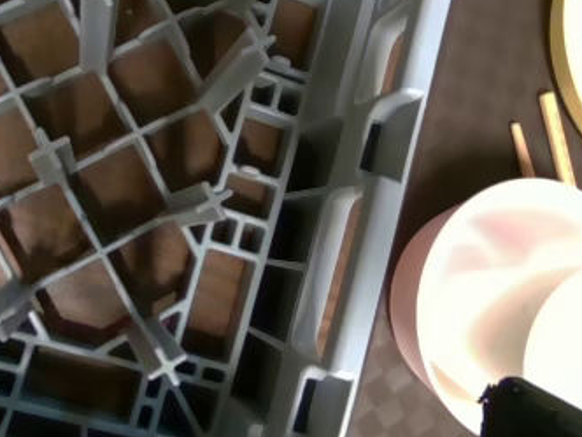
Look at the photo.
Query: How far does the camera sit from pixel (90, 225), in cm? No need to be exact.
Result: Looks like 25 cm.
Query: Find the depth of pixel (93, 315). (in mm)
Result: Maybe 250 mm.
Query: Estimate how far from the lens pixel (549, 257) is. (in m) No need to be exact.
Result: About 0.26 m from the camera.
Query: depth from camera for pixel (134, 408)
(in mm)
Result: Looks like 245 mm.
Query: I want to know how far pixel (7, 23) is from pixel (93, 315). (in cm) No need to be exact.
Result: That's roughly 14 cm.
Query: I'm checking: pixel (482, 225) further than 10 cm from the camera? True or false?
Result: true
